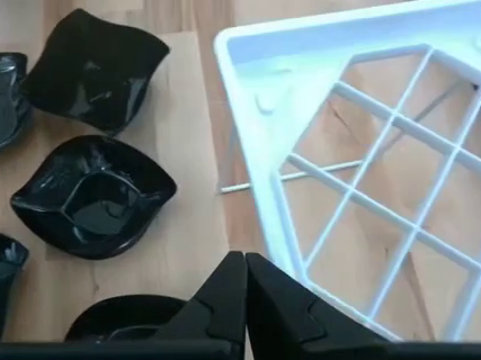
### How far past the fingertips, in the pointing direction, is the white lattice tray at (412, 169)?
18.2 cm.

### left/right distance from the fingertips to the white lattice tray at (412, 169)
14.8 cm to the right.

